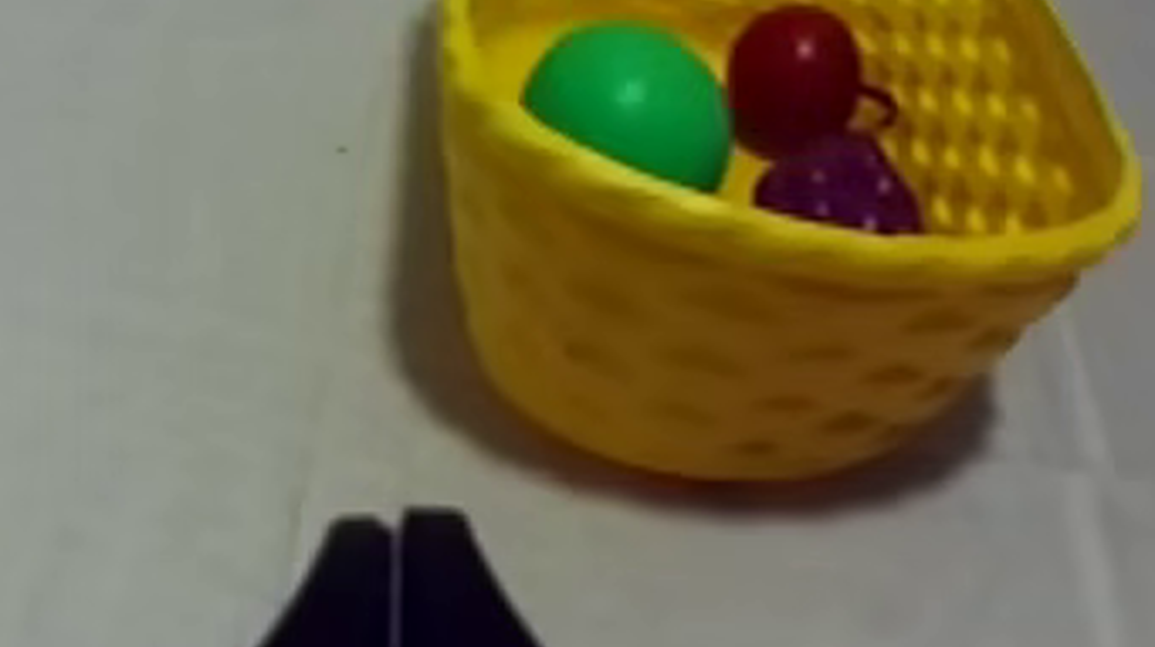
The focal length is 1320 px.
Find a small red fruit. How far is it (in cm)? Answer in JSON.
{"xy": [794, 62], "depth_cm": 41.4}
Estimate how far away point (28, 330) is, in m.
0.336
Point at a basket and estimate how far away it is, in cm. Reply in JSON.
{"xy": [729, 340], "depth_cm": 28.0}
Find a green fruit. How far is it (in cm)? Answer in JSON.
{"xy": [628, 96], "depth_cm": 35.9}
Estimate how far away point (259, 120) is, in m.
0.408
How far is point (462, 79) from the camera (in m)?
0.268
